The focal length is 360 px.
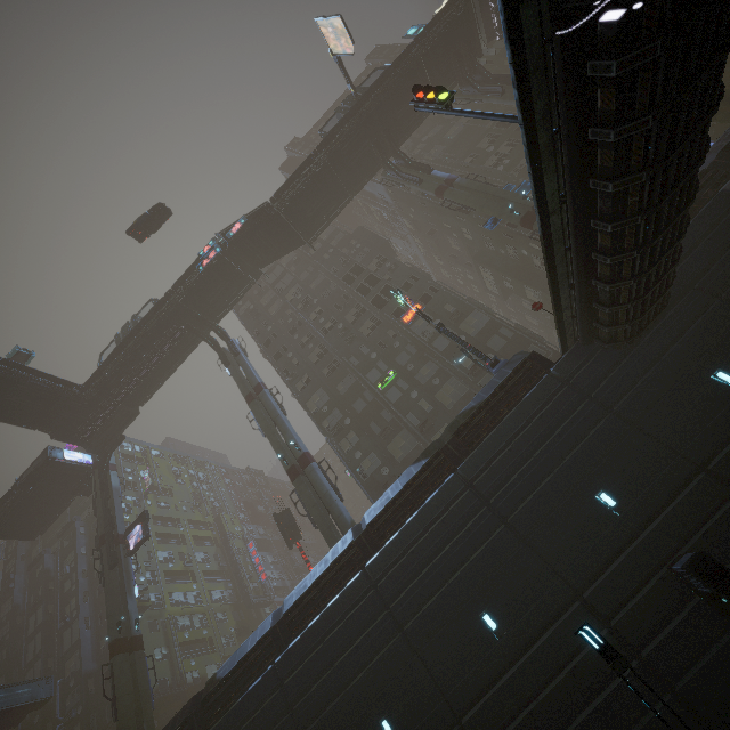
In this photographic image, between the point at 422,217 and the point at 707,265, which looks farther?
the point at 422,217

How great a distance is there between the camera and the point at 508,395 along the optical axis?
1689cm

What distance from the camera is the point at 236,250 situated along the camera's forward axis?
35.8 meters

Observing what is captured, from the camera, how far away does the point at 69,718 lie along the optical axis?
33.1m

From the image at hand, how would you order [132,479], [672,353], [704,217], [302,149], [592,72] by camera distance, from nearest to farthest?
[592,72] → [672,353] → [704,217] → [132,479] → [302,149]

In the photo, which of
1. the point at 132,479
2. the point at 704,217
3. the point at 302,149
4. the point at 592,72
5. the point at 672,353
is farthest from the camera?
the point at 302,149

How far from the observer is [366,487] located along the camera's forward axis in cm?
2880

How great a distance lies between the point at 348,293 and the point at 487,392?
26.7 metres

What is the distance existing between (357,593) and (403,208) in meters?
42.6

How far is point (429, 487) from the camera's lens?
16938 millimetres

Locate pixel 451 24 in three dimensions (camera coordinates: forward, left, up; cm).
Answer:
(3169, -748, 2956)

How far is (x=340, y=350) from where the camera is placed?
3662 cm

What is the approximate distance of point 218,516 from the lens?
202 ft

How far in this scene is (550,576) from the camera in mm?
13109

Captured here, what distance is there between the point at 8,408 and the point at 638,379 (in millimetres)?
44837

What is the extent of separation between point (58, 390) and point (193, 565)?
104 ft

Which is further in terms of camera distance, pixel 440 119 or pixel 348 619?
pixel 440 119

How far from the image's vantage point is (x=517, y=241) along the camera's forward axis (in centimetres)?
3275

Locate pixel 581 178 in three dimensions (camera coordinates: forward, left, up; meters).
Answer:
(8.95, -5.30, 4.57)

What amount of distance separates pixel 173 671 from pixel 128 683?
1831 cm

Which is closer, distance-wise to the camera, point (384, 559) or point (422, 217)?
point (384, 559)

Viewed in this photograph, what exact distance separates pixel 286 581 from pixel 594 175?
7110 cm

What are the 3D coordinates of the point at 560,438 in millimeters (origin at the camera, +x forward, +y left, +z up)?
(14648, -7851, -2953)
